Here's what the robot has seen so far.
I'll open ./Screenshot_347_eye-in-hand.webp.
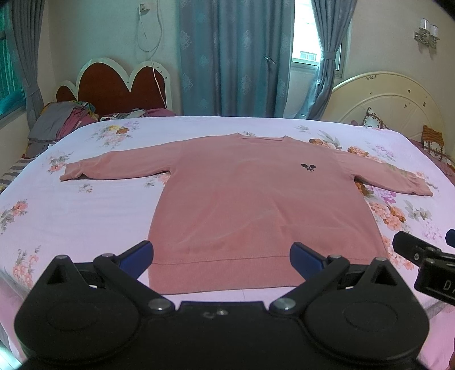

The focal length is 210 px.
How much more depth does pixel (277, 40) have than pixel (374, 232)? 856 mm
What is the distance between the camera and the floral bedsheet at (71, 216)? 409 mm
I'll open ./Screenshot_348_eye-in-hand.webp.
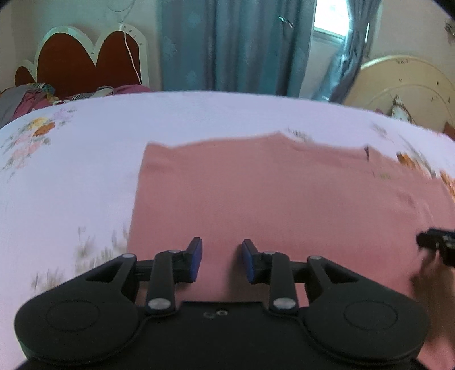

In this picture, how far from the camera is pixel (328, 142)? 309 mm
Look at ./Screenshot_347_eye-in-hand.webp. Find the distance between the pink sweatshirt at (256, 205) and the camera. 448 mm
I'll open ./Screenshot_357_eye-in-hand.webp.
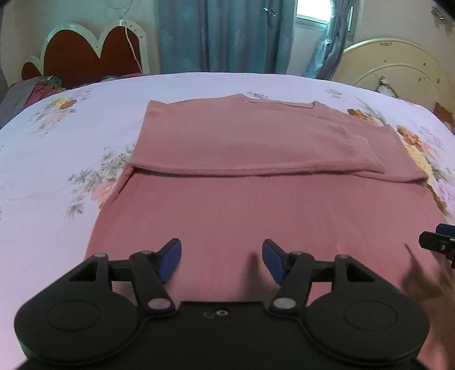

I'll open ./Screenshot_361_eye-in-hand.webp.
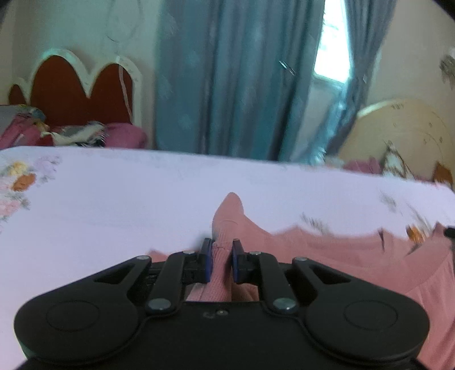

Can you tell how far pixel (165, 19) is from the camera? 820 mm
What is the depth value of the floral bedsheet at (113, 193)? 297 mm
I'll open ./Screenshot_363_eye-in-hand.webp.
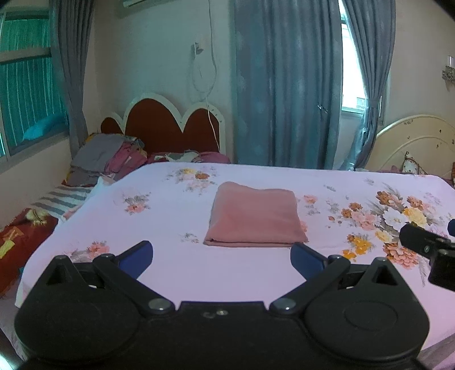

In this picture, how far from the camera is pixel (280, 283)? 427 mm
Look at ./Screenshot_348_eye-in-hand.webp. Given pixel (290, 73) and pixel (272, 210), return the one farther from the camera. Pixel (290, 73)
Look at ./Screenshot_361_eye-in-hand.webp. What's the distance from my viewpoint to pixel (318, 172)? 436 mm
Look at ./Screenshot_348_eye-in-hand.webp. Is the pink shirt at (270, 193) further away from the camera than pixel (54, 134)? No
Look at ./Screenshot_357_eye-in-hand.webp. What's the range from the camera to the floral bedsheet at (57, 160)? 279 mm
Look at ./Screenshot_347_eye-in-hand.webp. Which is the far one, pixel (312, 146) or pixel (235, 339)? Pixel (312, 146)
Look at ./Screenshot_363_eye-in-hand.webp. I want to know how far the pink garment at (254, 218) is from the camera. 595 mm
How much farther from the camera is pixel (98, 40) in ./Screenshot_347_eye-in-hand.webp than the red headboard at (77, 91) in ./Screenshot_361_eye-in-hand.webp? 307 mm
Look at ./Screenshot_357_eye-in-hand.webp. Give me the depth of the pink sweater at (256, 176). 251 mm
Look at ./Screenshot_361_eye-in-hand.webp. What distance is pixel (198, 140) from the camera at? 1204 mm
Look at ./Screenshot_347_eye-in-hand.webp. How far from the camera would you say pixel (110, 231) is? 385 mm
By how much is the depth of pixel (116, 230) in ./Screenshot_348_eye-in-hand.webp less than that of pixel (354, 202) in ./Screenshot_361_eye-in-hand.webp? 178 mm
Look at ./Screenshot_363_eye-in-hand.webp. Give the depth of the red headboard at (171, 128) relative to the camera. 1848 mm
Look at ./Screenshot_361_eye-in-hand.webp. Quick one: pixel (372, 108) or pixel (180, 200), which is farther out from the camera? Pixel (372, 108)
